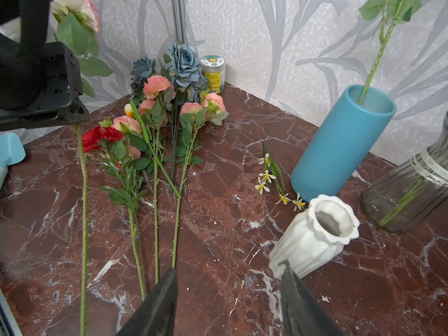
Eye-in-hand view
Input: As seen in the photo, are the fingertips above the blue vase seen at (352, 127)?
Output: No
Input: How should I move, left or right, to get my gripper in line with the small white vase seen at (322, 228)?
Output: Right
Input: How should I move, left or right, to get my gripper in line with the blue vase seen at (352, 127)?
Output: Right
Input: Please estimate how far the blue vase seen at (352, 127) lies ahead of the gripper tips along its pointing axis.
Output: 0.212 m
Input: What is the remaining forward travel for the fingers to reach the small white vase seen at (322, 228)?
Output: 0.084 m
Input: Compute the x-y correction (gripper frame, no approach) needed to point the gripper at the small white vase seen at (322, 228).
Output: 0.093 m right / 0.049 m down
